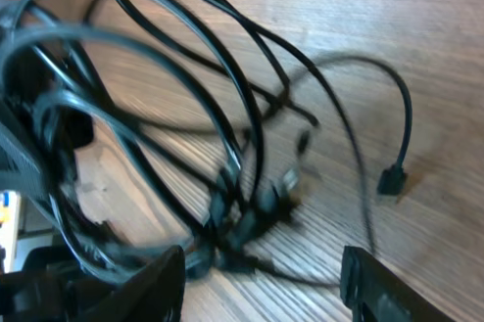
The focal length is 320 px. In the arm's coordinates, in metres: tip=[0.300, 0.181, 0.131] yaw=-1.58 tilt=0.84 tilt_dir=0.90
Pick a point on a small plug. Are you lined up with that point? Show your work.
Small plug: at (392, 180)
Going straight down, the gripper lands at: (417, 209)
Offset right in the image ≈ -0.015 m
Offset up in the image ≈ 0.018 m
Image right, in the arm's axes = (cos(yaw), sin(yaw)) = (cos(-1.58), sin(-1.58)) = (-0.009, -1.000)
Image up, in the arm's axes = (-sin(yaw), cos(yaw)) = (1.000, -0.009)
Move = offset right × image right + offset up × image up = -0.015 × (-0.009, -1.000) + 0.018 × (1.000, -0.009) = (0.018, 0.015) m
Target = tip + move = (0.300, 0.181) + (0.018, 0.015) = (0.318, 0.196) m
Distance to move = √(0.018² + 0.015²) = 0.023 m
Lined up (within 0.02 m)? 0.023 ≥ 0.02, so no
